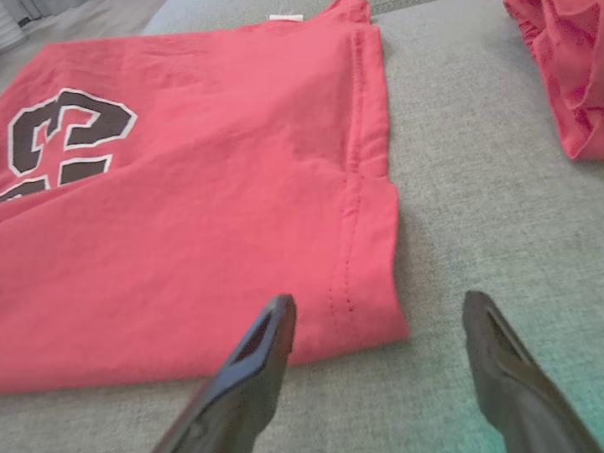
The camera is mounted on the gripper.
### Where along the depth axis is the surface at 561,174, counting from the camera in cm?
13.3

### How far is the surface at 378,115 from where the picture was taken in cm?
18.4

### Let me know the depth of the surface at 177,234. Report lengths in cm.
14.9

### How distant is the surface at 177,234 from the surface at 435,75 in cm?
14.7

